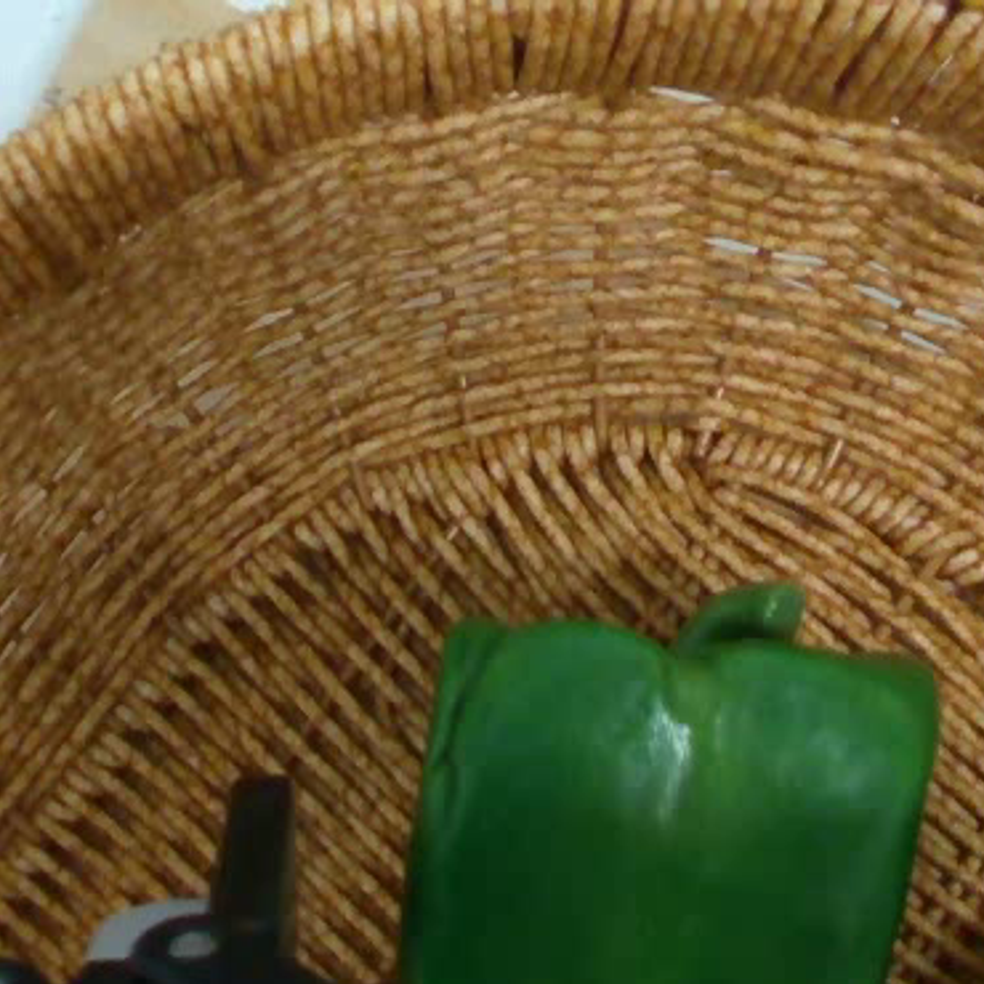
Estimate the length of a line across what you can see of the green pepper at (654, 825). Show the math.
Actual size ≈ 5.7 cm
Edge pixels: (422, 788), (913, 868)
Size in the image = √((913 − 422)² + (868 − 788)²) = 497 px
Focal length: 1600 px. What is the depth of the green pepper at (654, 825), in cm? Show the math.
Distance from the camera = focal length × actual size / size in the image = 1600 × 5.7 / 497 = 18.4 cm
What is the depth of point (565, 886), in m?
0.186
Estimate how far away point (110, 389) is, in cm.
23.3
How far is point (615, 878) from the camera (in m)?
0.185
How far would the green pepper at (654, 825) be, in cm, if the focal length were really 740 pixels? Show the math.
Distance from the camera = focal length × actual size / size in the image = 740 × 5.7 / 497 = 8.5 cm
